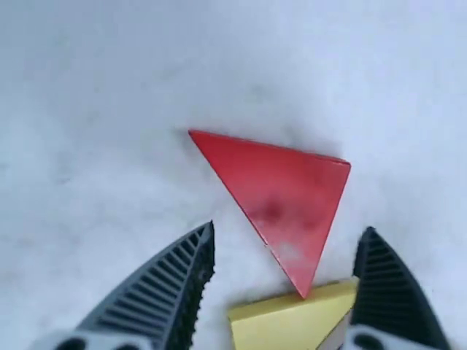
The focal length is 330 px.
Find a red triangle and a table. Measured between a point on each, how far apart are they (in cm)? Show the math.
Red triangle: at (281, 183), depth: about 13.7 cm
Table: at (110, 73), depth: about 12.3 cm
Offset in the image plane: about 7.7 cm
Depth offset = 13.7 - 12.3 = 1.4 cm
Distance = sqrt(offset in the image plane^2 + depth offset^2) = sqrt(7.7^2 + 1.4^2) = 7.8 cm
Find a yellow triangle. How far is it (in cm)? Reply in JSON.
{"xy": [292, 321], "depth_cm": 15.8}
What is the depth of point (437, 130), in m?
0.150
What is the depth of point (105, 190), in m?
0.135
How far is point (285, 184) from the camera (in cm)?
13.7
